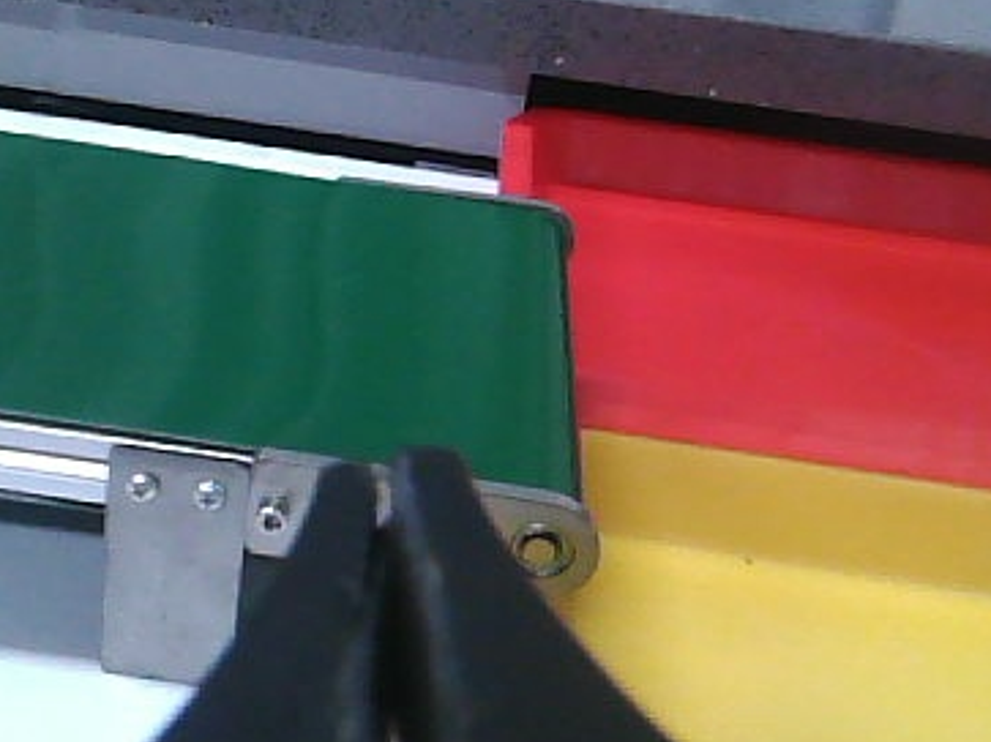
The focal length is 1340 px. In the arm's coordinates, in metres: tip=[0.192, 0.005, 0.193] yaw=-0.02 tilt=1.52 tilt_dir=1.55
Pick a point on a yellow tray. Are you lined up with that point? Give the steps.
Yellow tray: pixel (877, 664)
Spot straight below the gripper: below the picture
Offset right in the picture ~ 0.146 m
Offset up in the picture ~ 0.192 m
Picture right, in the arm's axes = (cos(yaw), sin(yaw)) = (cos(-0.02), sin(-0.02)) = (1.000, -0.020)
Picture up, in the arm's axes = (-sin(yaw), cos(yaw)) = (0.020, 1.000)
Move = offset right * picture right + offset up * picture up = 0.146 * (1.000, -0.020) + 0.192 * (0.020, 1.000) = (0.150, 0.189) m
Goal = tip + move = (0.192, 0.005) + (0.150, 0.189) = (0.342, 0.194) m
Length of the move = sqrt(0.150**2 + 0.189**2) = 0.241 m
Lined up (within 0.02 m)? 0.241 >= 0.02, so no
